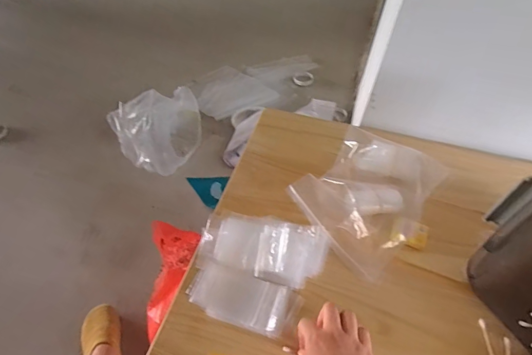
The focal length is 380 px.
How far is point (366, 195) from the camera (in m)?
0.582
